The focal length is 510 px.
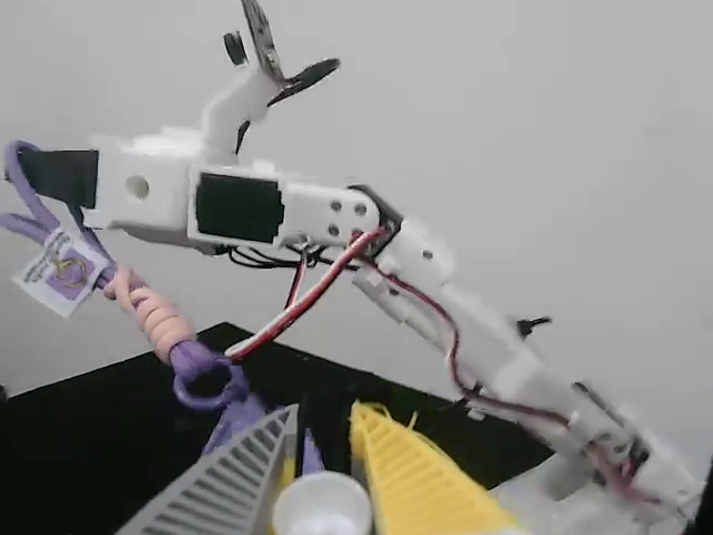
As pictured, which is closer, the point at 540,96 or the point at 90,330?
the point at 540,96

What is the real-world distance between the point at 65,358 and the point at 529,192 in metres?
1.019

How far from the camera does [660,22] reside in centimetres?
61.1

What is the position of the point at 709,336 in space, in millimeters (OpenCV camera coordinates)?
(456, 90, 631)

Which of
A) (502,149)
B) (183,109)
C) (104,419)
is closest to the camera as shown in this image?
(104,419)

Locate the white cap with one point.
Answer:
(320, 504)

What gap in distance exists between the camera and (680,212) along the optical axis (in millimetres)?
628

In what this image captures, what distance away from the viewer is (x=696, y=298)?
631 mm

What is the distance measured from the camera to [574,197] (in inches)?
26.54

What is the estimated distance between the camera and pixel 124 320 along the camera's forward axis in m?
1.036

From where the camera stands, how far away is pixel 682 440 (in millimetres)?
651

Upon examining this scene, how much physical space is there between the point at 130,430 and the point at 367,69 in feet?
1.902

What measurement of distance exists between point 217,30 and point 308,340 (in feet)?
1.793

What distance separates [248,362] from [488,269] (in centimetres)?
37.8

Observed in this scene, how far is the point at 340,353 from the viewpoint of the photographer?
2.727ft

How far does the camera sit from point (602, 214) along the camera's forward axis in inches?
26.15

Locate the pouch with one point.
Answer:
(230, 395)

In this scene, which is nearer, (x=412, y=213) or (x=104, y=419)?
(x=104, y=419)

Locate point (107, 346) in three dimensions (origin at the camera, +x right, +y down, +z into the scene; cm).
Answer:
(-49.5, 17.2, 106.4)
